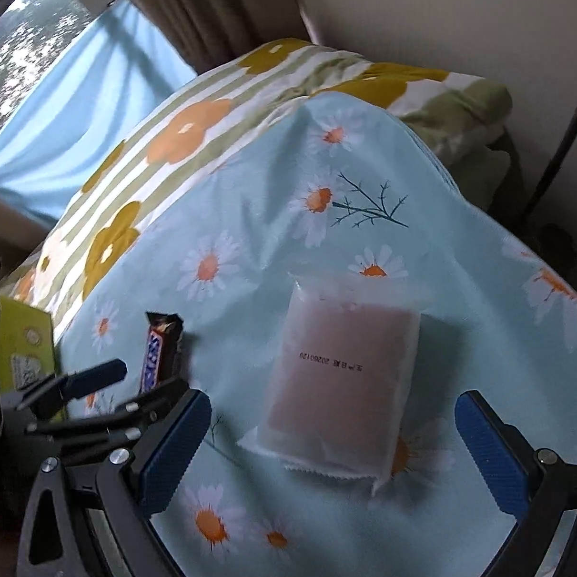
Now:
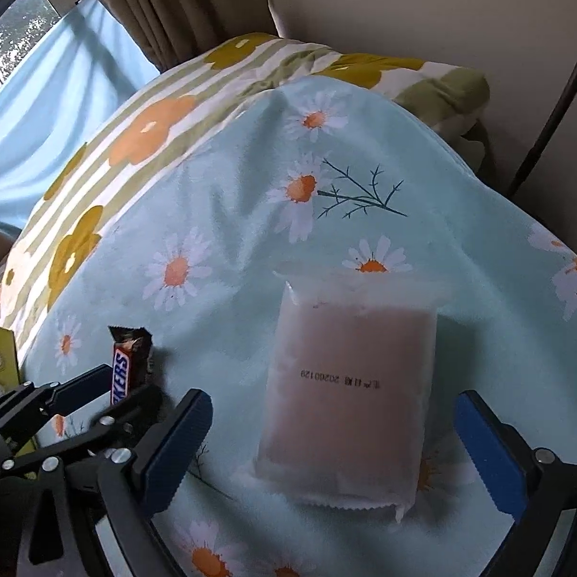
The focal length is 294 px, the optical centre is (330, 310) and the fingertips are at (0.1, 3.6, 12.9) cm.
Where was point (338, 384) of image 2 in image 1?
[328, 365]
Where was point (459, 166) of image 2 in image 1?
[447, 186]
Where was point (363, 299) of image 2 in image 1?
[355, 298]
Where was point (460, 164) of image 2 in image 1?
[449, 183]
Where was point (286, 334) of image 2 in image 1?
[291, 323]
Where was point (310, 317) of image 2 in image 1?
[311, 310]
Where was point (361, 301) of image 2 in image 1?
[354, 299]
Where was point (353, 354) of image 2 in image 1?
[342, 342]
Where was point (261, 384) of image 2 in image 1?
[271, 365]
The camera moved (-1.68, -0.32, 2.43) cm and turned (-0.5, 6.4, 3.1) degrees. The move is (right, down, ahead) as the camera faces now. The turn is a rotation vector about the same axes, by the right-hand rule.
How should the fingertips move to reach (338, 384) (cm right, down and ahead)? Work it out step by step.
Match in image 1: (328, 365)
Lens distortion: small
Corrected for the turn = (328, 365) rotated by (0.5, -6.4, -3.1) degrees = (298, 364)
Parallax in x = 298 - 338 = -40 px
Pixels from centre = 298 - 330 = -32 px
Depth = (focal length * move right - pixels from centre * move ahead) / parallax = (294 * (-1.68) - (-32) * 2.43) / (-40) = (-493.92 - (-77.76)) / (-40) = -416.16 / (-40) = 10.4 cm
Right of the camera = (x - centre x) * depth / focal length = (338 - 330) * 10.4 / 294 = 0.3 cm
Down from the camera = (y - centre y) * depth / focal length = (384 - 310) * 10.4 / 294 = 2.6 cm
From the fingertips = (right, down, depth) - fingertips = (0.3, 2.6, 10.4) - (0.1, 3.6, 12.9) = (0.2, -1.0, -2.5) cm
Is that point where the fingertips would close? maybe
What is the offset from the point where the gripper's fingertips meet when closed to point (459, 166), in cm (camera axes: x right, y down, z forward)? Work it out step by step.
Match in image 1: (447, 186)
Lens distortion: too large to triangulate
Depth by eye ~ 11.2 cm
Right of the camera ~ 5.8 cm
Down from the camera ~ -6.5 cm
From the fingertips = (right, down, depth) - fingertips = (5.8, -6.5, 11.2) - (0.1, 3.6, 12.9) = (5.7, -10.1, -1.7) cm
Is that point where the fingertips would close? no
